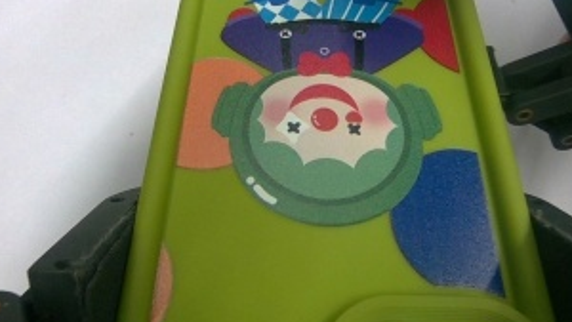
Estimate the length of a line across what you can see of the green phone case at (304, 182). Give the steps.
Real size ~ 6.7 cm
Edges: (143, 182), (521, 182)
Size in pixels = 521 - 143 = 378 px
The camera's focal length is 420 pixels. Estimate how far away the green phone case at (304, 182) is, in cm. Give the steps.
Distance = focal length * real size / size in pixels = 420 * 6.7 / 378 = 7.4 cm
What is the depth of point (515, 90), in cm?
13.1
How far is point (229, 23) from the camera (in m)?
0.088
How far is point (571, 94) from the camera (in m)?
0.122
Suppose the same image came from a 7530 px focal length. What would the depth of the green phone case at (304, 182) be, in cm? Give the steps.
Distance = focal length * real size / size in pixels = 7530 * 6.7 / 378 = 133.5 cm
